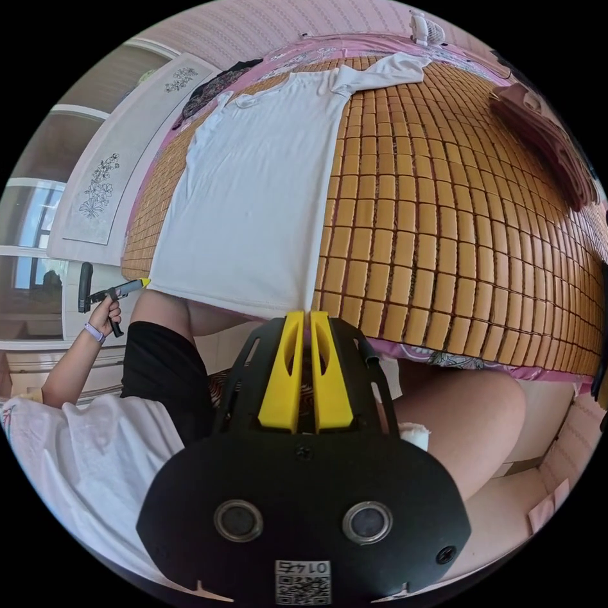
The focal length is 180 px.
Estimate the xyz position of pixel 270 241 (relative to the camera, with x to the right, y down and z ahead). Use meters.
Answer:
(-0.043, -0.081, 0.224)

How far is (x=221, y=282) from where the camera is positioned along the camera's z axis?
257 millimetres

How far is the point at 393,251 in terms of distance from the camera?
0.538ft

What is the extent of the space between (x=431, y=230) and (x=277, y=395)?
0.192 meters

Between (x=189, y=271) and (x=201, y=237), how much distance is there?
65mm

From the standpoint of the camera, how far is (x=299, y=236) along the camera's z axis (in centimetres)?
20.9

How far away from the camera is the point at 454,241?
5.29 inches

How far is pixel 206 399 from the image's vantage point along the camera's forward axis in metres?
0.269

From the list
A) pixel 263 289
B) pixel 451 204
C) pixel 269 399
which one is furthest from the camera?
pixel 263 289

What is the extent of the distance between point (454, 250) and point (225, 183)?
36.4 cm

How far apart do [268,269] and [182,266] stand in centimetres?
21.7

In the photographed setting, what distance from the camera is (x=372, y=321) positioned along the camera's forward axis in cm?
16.9

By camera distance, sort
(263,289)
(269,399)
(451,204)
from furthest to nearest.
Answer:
(263,289) → (451,204) → (269,399)

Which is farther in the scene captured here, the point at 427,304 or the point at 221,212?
the point at 221,212

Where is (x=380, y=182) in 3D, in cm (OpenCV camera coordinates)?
(8.5, -13.7, 16.8)

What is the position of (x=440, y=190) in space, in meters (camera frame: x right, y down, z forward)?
(0.145, -0.124, 0.139)

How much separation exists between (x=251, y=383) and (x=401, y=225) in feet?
0.615

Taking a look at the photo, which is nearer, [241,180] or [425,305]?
[425,305]

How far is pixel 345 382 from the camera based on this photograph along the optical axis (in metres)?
0.069

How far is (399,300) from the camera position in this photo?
15.7 centimetres

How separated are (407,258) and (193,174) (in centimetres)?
49.5

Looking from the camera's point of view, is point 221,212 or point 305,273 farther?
point 221,212

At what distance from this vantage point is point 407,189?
0.508ft
